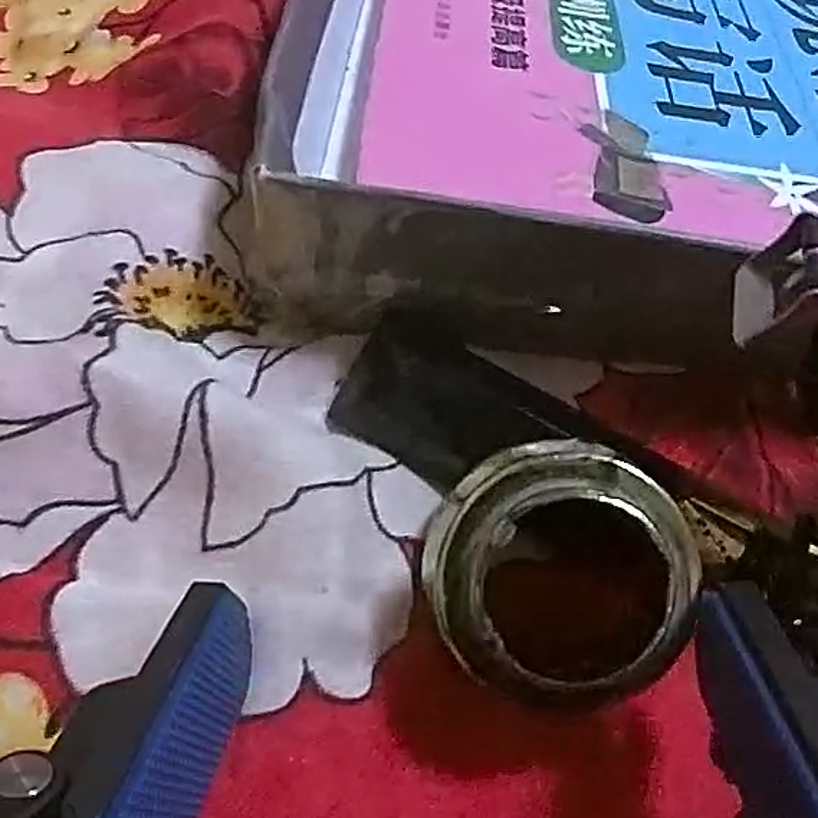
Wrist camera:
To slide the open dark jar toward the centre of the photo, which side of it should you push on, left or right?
Right

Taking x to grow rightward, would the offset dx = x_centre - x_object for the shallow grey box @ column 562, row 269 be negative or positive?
Negative

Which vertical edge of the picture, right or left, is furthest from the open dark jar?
Left

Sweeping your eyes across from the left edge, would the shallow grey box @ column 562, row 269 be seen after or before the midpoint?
After

